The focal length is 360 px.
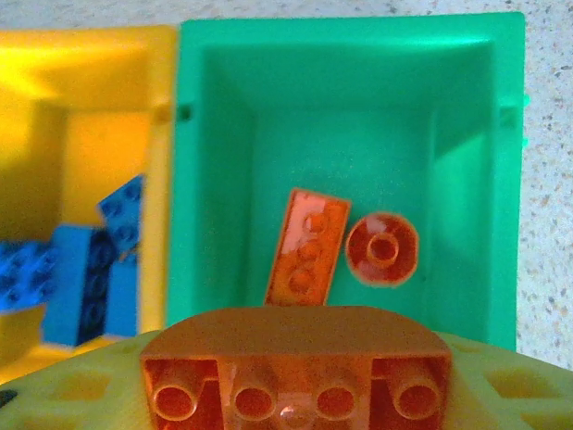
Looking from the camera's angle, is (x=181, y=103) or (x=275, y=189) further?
(x=275, y=189)

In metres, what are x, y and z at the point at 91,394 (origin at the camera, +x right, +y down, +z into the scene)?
(-0.036, 0.033, 0.066)

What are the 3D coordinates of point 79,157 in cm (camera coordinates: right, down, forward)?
(-12.7, -3.6, 22.3)

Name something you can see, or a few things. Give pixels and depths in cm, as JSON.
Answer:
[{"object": "orange brick", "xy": [295, 361], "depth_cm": 6.4}]

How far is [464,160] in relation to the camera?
141 mm

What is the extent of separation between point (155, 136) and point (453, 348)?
11.8 centimetres

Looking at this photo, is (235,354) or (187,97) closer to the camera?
(235,354)

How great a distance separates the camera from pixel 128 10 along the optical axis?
0.736ft

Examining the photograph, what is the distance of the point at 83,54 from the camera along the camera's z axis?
144 mm

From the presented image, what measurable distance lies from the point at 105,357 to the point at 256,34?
112mm

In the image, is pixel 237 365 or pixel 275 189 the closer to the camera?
pixel 237 365

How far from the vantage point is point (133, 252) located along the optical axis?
0.636ft

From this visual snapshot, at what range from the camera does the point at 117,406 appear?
2.49 inches

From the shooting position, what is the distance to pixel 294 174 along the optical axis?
0.202 m

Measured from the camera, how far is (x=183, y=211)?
0.434 feet

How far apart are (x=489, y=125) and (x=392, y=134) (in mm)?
77

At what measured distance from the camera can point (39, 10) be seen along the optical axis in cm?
23.4

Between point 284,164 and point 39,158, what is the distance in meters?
0.140
